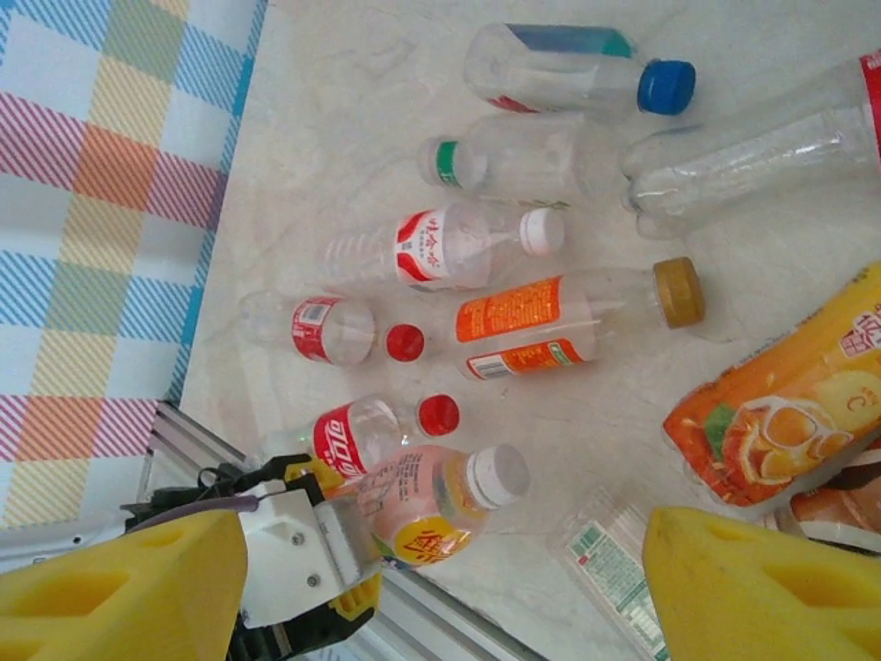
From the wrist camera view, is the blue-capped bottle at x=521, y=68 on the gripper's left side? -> No.
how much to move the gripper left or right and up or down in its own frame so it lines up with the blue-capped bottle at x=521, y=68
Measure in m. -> 0.058 meters right / 0.072 meters up.
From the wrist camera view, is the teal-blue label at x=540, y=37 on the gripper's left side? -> No.
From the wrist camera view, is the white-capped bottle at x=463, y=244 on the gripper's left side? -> No.
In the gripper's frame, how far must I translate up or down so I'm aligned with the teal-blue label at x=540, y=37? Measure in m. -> 0.091 meters up.
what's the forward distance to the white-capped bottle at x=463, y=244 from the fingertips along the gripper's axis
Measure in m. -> 0.307 meters.
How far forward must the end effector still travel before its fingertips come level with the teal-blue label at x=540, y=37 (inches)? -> 13.9 inches.
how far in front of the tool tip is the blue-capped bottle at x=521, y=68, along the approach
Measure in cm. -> 35.5 centimeters.
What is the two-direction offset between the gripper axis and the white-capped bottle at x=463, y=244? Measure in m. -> 0.018 meters right / 0.042 meters down.
